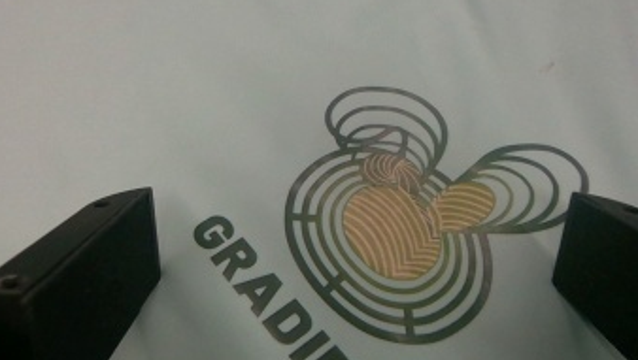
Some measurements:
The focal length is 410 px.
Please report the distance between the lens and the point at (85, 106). 4.6 in.
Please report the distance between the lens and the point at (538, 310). 3.6 in.
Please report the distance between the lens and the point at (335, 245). 3.9 in.
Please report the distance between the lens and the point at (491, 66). 4.9 in.
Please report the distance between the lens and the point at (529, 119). 4.6 in.
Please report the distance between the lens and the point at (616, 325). 2.8 in.
